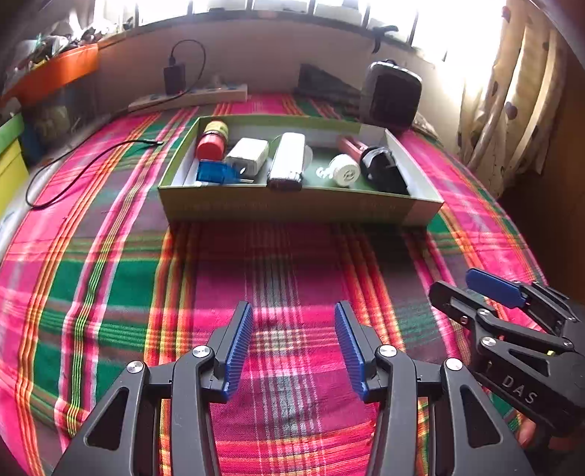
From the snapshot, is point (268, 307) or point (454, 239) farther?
point (454, 239)

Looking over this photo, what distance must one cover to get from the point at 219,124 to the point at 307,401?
10.49 inches

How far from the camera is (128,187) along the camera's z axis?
19.5 centimetres

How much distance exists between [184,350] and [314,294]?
0.087 metres

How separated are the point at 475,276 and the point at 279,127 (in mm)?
261

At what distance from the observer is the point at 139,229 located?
16.0cm

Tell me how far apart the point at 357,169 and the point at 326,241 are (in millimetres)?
87

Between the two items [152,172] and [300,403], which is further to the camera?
[152,172]

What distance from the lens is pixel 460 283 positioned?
165 mm

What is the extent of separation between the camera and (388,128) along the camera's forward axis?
15.29 inches

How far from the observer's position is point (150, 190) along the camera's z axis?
192 mm

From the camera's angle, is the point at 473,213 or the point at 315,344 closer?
the point at 315,344

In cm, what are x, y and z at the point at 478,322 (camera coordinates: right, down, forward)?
(10.1, 4.4, 8.8)

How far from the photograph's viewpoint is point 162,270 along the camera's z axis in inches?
5.51

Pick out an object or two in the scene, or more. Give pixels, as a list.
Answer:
- window [292, 1]
- yellow box [7, 173]

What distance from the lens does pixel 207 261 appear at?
0.150 metres

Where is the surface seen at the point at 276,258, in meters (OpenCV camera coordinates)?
(-0.011, 0.015, 0.160)

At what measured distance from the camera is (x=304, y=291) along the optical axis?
145 millimetres
